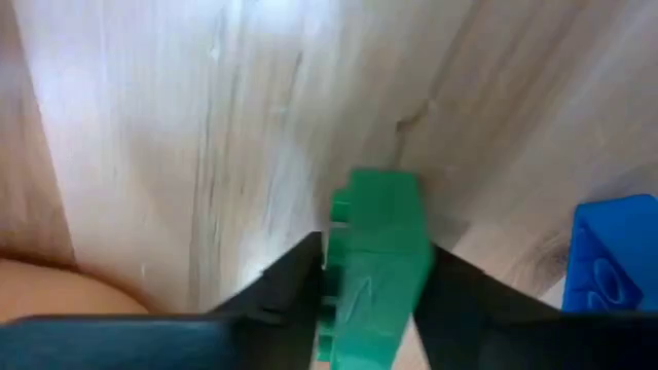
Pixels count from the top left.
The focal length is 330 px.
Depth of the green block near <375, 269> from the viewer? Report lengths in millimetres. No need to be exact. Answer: 76 mm.
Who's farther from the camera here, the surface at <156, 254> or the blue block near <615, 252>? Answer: The surface at <156, 254>.
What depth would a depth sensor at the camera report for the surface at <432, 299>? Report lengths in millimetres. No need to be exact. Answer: 79 mm.
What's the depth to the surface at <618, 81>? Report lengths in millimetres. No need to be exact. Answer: 75 mm.
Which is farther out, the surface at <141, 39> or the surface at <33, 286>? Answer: The surface at <33, 286>.
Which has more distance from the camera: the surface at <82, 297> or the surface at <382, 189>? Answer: The surface at <82, 297>.
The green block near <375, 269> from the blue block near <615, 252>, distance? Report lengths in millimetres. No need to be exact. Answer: 62 mm.
